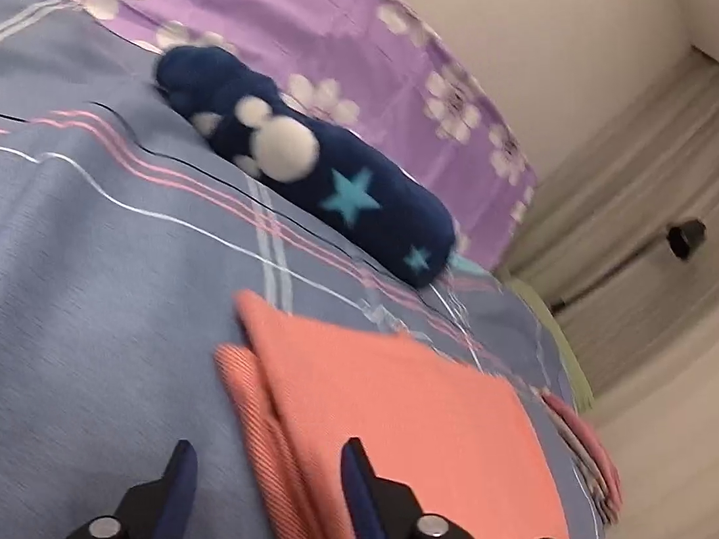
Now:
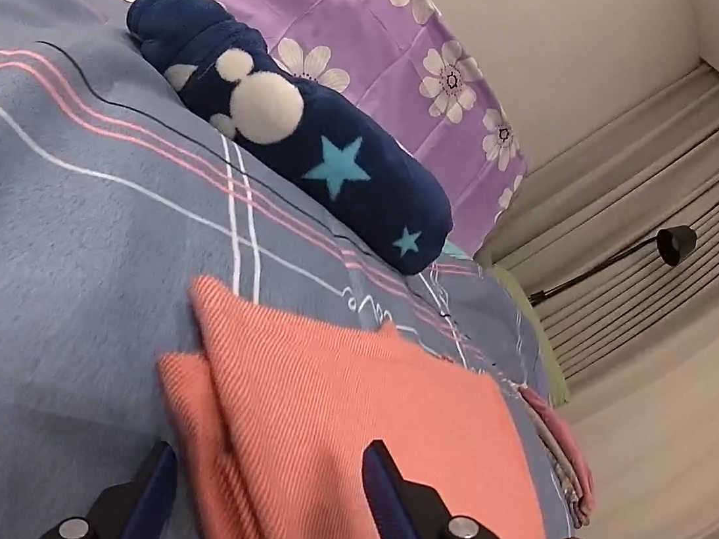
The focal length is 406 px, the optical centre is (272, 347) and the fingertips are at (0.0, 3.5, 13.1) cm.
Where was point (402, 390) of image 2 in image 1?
[417, 388]
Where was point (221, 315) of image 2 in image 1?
[261, 320]
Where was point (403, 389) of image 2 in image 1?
[418, 387]
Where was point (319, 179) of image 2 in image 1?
[335, 209]
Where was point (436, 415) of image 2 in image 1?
[447, 407]
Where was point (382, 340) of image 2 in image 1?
[397, 345]
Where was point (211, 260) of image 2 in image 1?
[251, 281]
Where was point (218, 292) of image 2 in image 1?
[258, 304]
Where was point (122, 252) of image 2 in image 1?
[179, 274]
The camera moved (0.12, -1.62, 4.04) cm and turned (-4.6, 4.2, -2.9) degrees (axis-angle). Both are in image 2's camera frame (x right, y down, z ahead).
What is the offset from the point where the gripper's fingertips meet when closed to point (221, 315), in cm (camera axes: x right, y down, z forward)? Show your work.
In image 1: (261, 320)
Lens distortion: small
Corrected for the turn = (261, 320) rotated by (4.6, -4.2, 2.9) degrees = (233, 286)
Shift in y = 286 - 315 = -29 px
Pixels from centre = 286 - 347 = -61 px
Depth = (focal length * move down - pixels from centre * move ahead) / shift = (406 * (-1.62) - (-61) * 4.04) / (-29) = (-657.72 - (-246.44)) / (-29) = -411.28 / (-29) = 14.2 cm
Right of the camera = (x - centre x) * depth / focal length = (221 - 272) * 14.2 / 406 = -1.8 cm
Down from the camera = (y - centre y) * depth / focal length = (315 - 347) * 14.2 / 406 = -1.1 cm
Offset = (right, down, depth) - fingertips = (-1.8, -1.1, 14.2) - (0.0, 3.5, 13.1) = (-1.8, -4.6, 1.1) cm
If I closed now, would that point be between the fingertips? no
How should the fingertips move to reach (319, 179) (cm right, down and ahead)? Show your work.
In image 1: (335, 209)
Lens distortion: small
Corrected for the turn = (335, 209) rotated by (4.6, -4.2, 2.9) degrees = (314, 176)
Shift in x = 314 - 319 = -5 px, too small to triangulate
Depth by eye: about 32.1 cm
Right of the camera: about 4.0 cm
Down from the camera: about -14.2 cm
Offset = (right, down, depth) - fingertips = (4.0, -14.2, 32.1) - (0.0, 3.5, 13.1) = (4.0, -17.7, 19.0) cm
If I closed now, would that point be between the fingertips? no
